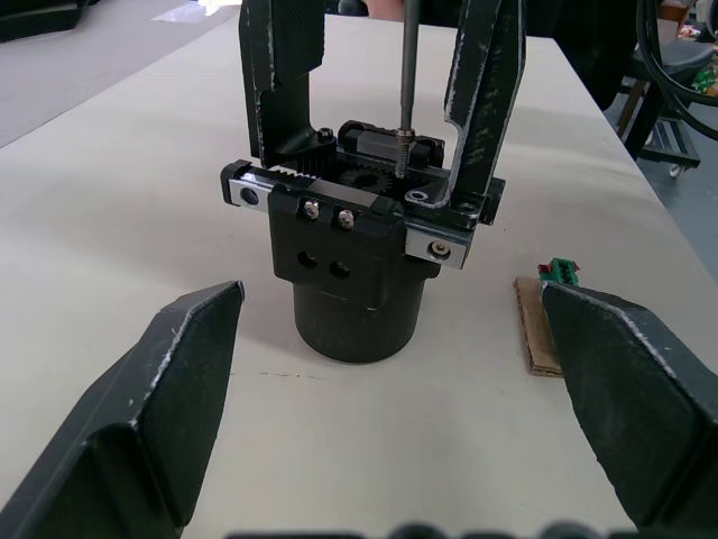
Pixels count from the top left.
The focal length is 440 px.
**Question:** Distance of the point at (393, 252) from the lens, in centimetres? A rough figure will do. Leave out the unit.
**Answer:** 12

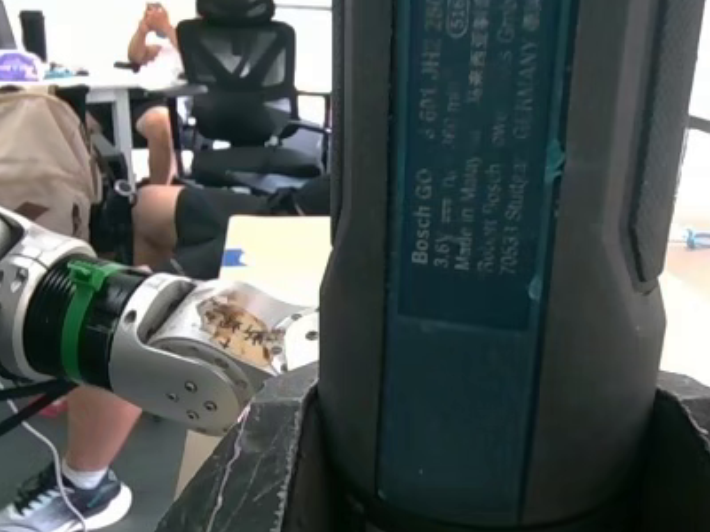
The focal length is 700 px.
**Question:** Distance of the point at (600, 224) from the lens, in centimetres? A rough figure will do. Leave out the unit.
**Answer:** 6

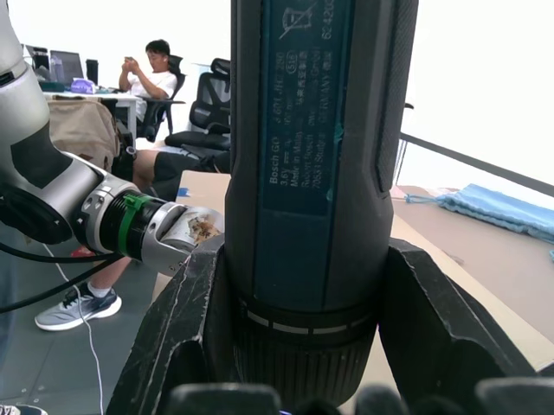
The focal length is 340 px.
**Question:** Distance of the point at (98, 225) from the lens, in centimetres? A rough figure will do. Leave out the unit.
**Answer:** 28

